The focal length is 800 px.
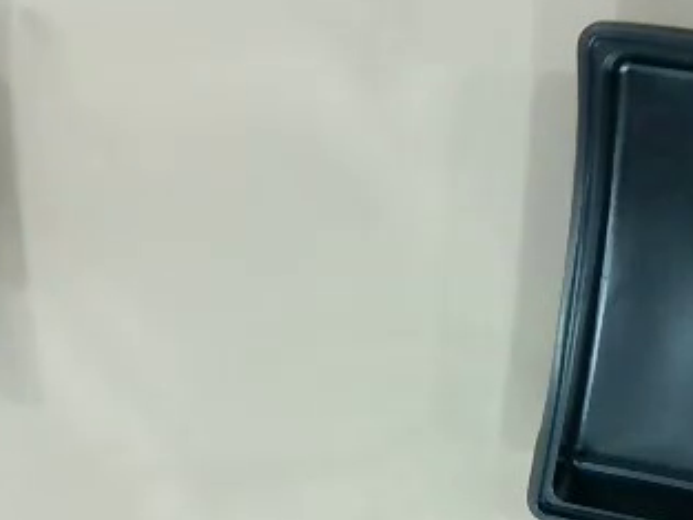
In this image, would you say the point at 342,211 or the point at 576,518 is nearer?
the point at 576,518

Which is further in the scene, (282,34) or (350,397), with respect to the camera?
(350,397)

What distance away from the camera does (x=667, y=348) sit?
290 mm

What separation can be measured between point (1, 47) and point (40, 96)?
0.126 feet

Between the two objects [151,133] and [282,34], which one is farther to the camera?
[151,133]

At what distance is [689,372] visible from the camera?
288mm

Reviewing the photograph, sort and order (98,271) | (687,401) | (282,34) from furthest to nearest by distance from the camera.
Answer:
(98,271) → (282,34) → (687,401)

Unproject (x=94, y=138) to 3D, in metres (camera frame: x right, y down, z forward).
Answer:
(-0.122, -0.061, 0.371)

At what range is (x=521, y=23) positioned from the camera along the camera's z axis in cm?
28.0

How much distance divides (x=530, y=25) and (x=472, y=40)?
23mm

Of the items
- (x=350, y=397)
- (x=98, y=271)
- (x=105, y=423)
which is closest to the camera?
(x=350, y=397)

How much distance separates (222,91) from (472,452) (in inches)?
7.53

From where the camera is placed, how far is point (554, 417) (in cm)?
28.5

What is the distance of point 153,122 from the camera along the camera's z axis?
0.355 meters

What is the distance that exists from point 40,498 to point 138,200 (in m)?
0.230

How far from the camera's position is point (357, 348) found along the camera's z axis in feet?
1.135

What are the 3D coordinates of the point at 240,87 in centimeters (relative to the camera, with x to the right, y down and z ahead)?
(-4.5, -7.4, 33.3)

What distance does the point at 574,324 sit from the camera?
27.5 centimetres

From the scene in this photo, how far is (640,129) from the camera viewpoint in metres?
0.273

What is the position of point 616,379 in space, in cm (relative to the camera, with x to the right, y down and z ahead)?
(10.8, 4.6, 30.2)

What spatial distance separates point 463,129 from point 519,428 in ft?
0.416

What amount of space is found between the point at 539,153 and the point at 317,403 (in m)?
0.154

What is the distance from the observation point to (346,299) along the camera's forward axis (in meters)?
0.341
